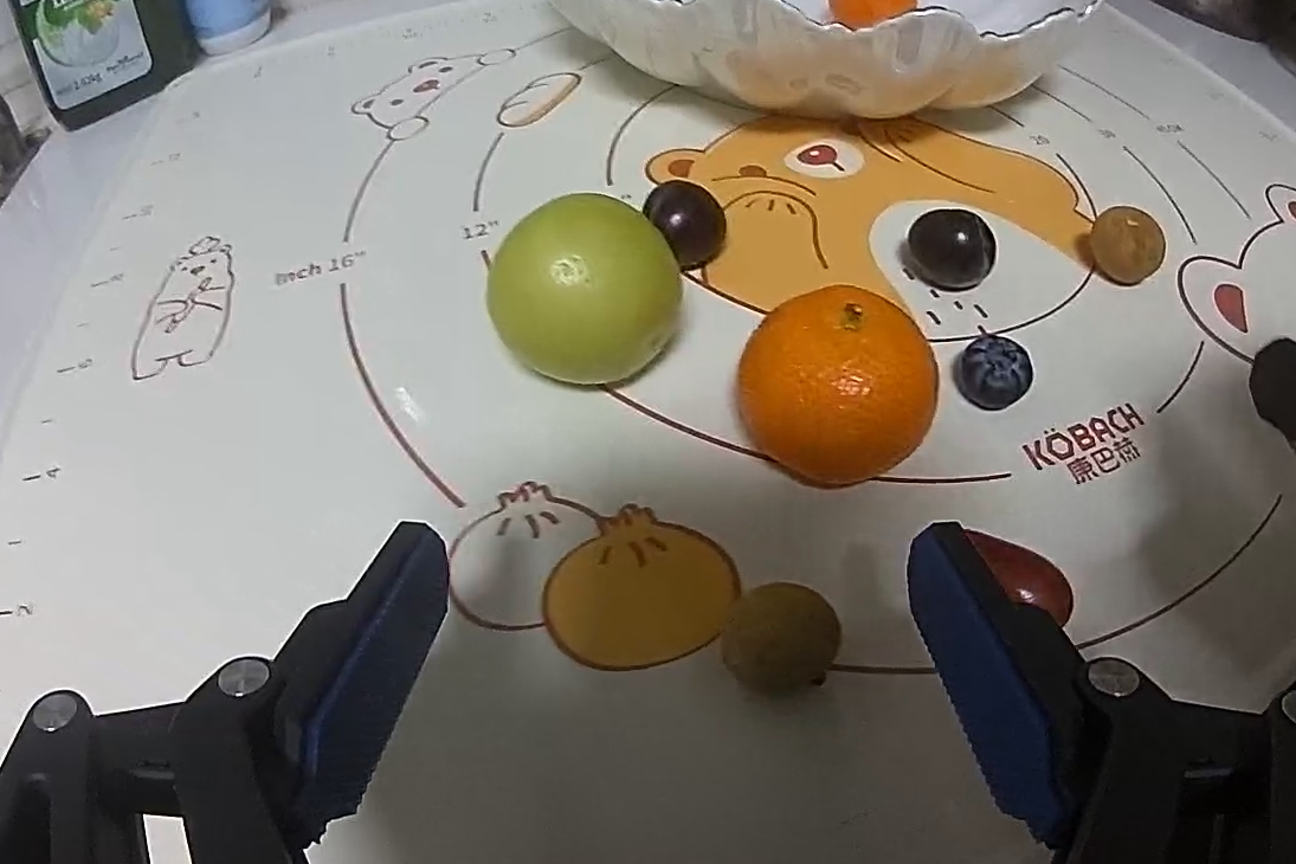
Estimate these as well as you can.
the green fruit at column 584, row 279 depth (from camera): 6.5 inches
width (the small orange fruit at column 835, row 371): 1.8 inches
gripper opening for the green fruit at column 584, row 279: 1.8 inches
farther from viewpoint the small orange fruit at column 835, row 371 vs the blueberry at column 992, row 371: The blueberry
